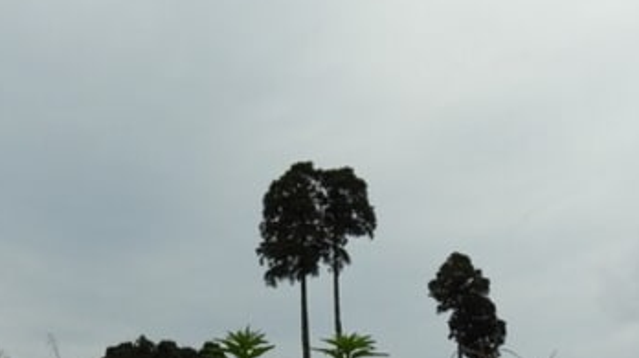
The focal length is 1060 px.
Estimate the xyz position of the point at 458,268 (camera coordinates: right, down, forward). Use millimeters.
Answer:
(6814, 4440, 52180)

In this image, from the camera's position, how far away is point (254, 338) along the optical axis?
539 centimetres

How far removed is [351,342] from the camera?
5.09 m

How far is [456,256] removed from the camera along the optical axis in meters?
52.6

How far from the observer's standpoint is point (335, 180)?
4920 cm

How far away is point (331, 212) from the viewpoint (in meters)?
48.8

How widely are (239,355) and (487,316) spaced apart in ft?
158

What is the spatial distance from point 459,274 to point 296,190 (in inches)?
379

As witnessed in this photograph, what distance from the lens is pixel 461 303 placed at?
52.3 m

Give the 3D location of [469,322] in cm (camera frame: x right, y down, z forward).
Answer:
(734, 704, 5201)

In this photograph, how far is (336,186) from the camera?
1938 inches

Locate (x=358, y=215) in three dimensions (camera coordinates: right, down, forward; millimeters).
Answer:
(1839, 1729, 49514)

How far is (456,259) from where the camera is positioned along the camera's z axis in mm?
52411

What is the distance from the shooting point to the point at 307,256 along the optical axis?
4710cm

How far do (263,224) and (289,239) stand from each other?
175cm
